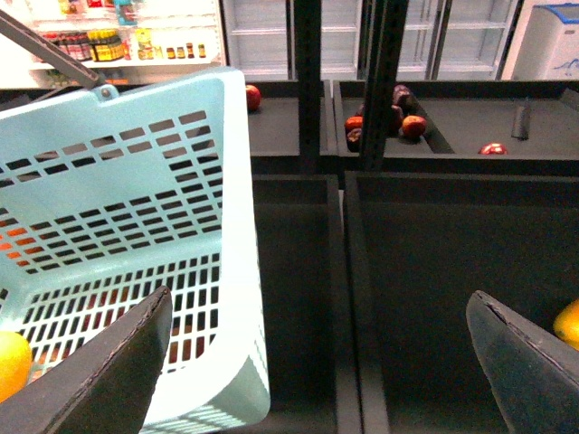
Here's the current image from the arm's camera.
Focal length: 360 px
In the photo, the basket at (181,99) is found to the left of the gripper.
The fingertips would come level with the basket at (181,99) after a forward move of 259mm.
